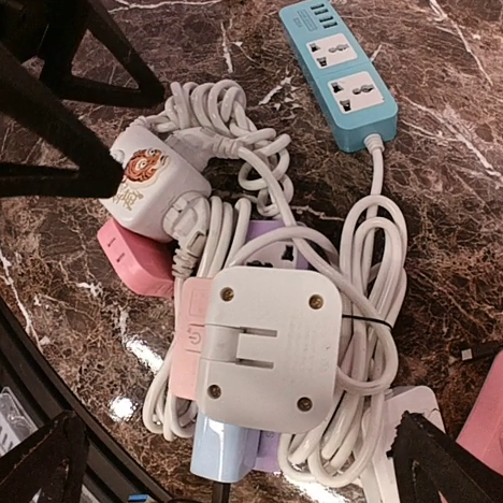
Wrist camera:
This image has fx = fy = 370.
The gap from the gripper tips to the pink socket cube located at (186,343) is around 0.078 meters.
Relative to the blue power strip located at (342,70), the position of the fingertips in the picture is lower.
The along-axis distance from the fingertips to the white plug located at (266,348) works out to 0.047 meters.
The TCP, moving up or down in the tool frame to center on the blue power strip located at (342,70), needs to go 0.105 meters up.
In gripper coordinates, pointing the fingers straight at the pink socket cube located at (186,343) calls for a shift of 0.026 meters to the left and 0.023 meters down.
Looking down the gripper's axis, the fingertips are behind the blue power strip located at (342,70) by 0.228 meters.
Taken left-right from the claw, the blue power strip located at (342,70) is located 0.077 meters to the right.
